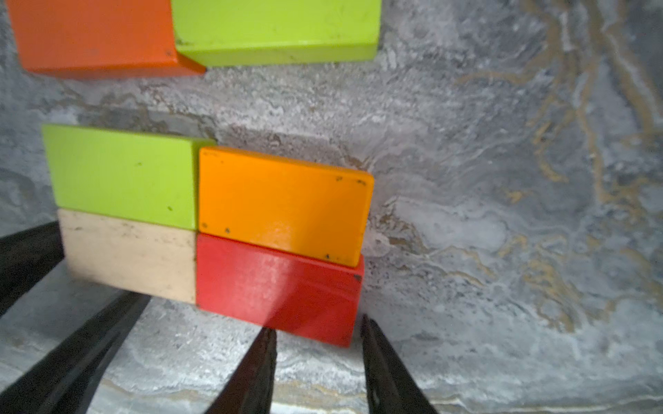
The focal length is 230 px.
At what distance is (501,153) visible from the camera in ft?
0.249

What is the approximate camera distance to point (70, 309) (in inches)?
4.71

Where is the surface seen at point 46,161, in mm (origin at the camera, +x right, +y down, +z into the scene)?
(-120, -17, 101)

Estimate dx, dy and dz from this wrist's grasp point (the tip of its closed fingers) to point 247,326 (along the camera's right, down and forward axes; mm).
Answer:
(-34, 2, 10)

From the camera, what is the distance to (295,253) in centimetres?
7.8

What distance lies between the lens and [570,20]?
0.217 feet

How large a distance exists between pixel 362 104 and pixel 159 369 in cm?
15.4

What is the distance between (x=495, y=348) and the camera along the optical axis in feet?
0.294

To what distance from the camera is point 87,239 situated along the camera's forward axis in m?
0.090

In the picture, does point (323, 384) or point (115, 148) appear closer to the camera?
point (115, 148)

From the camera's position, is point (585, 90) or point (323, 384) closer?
point (585, 90)

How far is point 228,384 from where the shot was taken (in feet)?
0.210

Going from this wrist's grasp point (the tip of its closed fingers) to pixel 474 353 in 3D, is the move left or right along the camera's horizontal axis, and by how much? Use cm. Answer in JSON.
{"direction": "right", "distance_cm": 6.0}

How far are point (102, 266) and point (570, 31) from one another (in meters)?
0.176

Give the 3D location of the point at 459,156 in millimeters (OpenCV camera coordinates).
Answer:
(46, -15, 78)

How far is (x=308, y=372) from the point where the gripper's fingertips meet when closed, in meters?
0.025

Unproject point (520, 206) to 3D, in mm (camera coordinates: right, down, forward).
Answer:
(68, 1, 78)

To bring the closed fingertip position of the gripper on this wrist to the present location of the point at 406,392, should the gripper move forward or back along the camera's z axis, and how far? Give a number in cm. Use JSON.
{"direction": "back", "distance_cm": 3.2}

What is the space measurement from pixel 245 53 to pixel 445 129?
6.8 centimetres

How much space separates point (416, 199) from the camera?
83 millimetres

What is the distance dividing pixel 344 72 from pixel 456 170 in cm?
4.9

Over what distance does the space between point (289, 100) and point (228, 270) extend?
6.0cm

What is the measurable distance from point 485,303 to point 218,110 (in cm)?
12.0

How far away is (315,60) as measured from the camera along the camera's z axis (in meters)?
0.075
